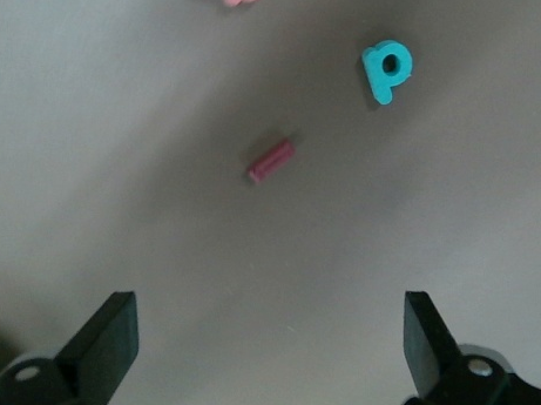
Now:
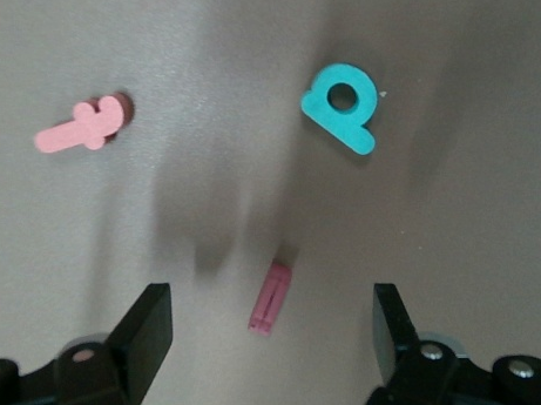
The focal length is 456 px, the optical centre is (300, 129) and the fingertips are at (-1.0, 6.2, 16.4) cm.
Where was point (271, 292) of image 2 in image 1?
[278, 157]
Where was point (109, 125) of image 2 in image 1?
out of view
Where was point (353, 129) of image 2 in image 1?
[385, 86]
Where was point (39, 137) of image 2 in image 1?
out of view
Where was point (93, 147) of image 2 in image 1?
[227, 3]
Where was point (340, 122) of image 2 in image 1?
[380, 78]
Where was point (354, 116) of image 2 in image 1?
[390, 79]
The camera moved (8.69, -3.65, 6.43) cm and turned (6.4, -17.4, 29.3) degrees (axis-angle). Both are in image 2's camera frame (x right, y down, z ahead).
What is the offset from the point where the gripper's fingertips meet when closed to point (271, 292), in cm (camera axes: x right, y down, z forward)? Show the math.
In image 1: (278, 157)
Lens distortion: small
With the camera's turn undone = (278, 157) rotated by (-6.4, 17.4, -29.3) degrees = (445, 180)
Shift in x = 445 - 271 = 174 px
Pixels from centre = 445 - 300 = 145 px
Depth = (focal length * move right - pixels from centre * move ahead) / shift = (456 * 8.69 - 145 * 6.43) / 174 = (3962.64 - 932.35) / 174 = 3030.29 / 174 = 17.4 cm
Right of the camera = (x - centre x) * depth / focal length = (271 - 300) * 17.4 / 456 = -1.1 cm
Down from the camera = (y - centre y) * depth / focal length = (292 - 129) * 17.4 / 456 = 6.2 cm
Offset = (right, down, depth) - fingertips = (-1.1, 6.2, 17.4) - (-1.0, 6.2, 16.4) = (-0.1, 0.0, 1.0) cm
If I closed now, would that point be between the fingertips? maybe
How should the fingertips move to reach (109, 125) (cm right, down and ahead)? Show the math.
In image 1: out of view, so can't triangulate
Estimated depth: about 16.2 cm
Right of the camera = (x - centre x) * depth / focal length = (109 - 300) * 16.2 / 456 = -6.8 cm
Down from the camera = (y - centre y) * depth / focal length = (125 - 129) * 16.2 / 456 = -0.1 cm
Offset = (right, down, depth) - fingertips = (-6.8, -0.1, 16.2) - (-1.0, 6.2, 16.4) = (-5.8, -6.3, -0.2) cm
If I closed now, would that point be between the fingertips? no
